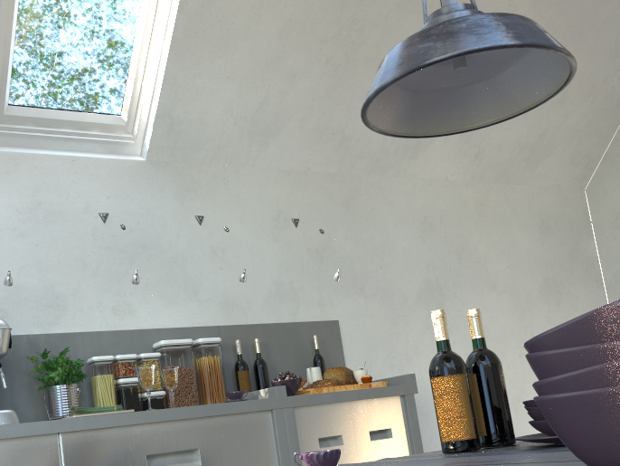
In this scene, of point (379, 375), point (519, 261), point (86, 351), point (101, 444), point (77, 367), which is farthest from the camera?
point (519, 261)

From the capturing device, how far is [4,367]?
133 inches

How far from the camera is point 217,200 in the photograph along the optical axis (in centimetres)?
427

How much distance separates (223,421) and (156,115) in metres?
1.60

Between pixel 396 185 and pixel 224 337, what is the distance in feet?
5.29

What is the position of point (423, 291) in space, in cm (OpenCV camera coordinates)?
(69, 36, 490)

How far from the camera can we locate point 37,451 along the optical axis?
2853 millimetres

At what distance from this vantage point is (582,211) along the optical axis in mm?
5972

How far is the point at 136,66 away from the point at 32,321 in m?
1.37

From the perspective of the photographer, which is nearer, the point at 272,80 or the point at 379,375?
the point at 272,80

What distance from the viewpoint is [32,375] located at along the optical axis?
344cm

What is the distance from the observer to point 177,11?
3.79 metres

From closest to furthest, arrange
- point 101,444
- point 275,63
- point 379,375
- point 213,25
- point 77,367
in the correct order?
point 101,444 → point 77,367 → point 213,25 → point 275,63 → point 379,375

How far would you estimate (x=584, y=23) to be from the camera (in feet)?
16.9

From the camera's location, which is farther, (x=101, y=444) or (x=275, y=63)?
(x=275, y=63)

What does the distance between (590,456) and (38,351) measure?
2.97m

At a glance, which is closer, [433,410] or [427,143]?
[433,410]

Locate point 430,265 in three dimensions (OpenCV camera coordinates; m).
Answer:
(0.74, 0.21, 5.00)

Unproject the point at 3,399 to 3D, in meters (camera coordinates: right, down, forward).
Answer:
(-1.36, 0.73, 3.34)

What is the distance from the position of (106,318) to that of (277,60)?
1600 mm

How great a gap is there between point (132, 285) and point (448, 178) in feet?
7.74

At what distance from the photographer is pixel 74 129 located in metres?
3.96

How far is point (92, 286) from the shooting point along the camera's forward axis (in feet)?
12.3
